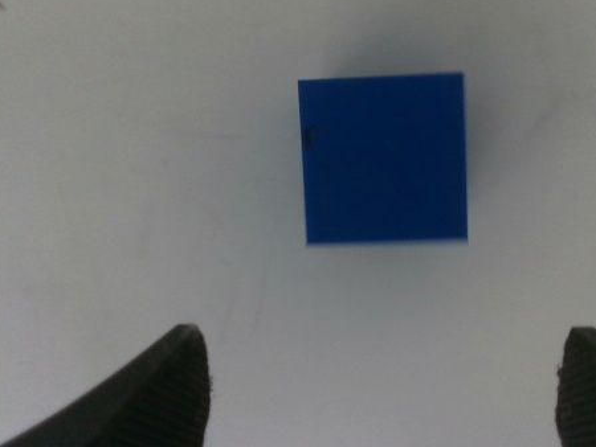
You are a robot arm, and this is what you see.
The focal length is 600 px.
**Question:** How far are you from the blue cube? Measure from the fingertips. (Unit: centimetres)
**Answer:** 8.3

